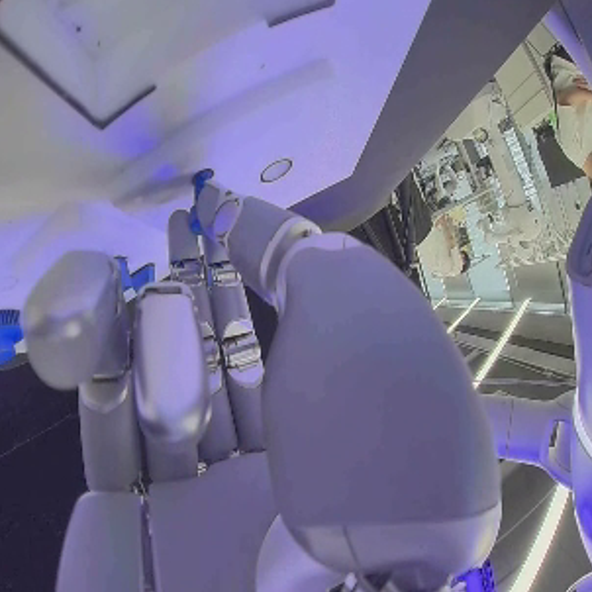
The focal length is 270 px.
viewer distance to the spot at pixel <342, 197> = 341 mm
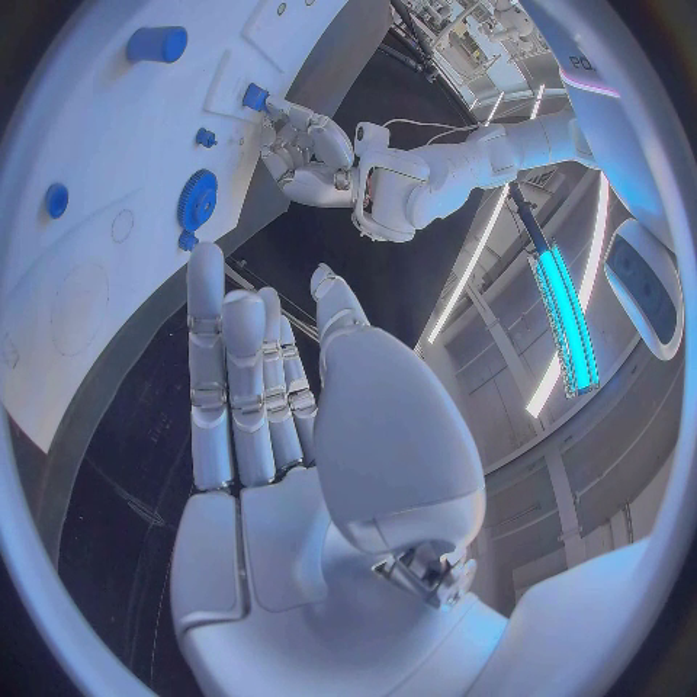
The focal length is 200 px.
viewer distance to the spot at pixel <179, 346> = 661 mm
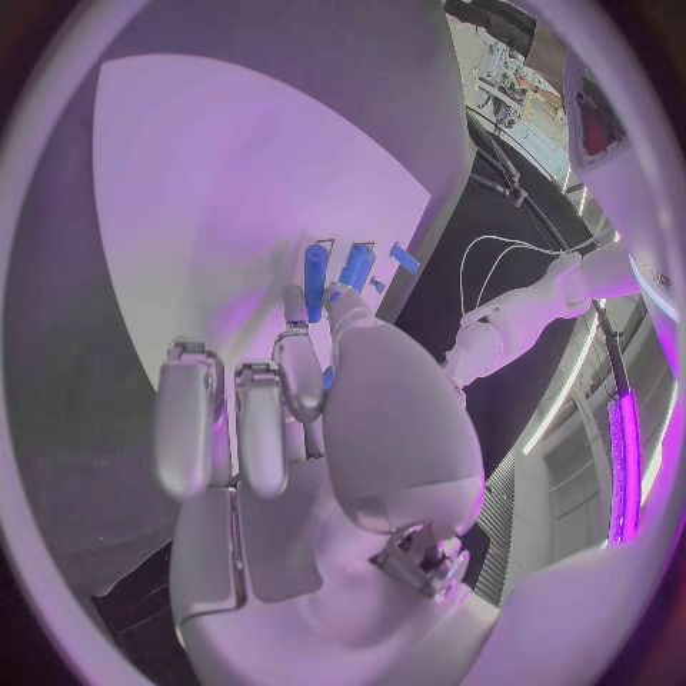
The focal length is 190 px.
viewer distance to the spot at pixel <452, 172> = 309 mm
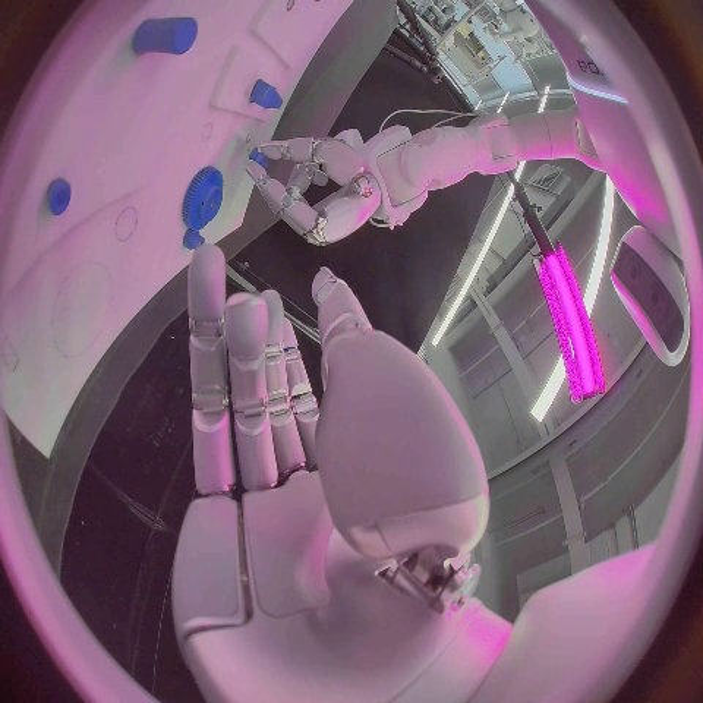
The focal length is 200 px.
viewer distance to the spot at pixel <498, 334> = 1860 mm
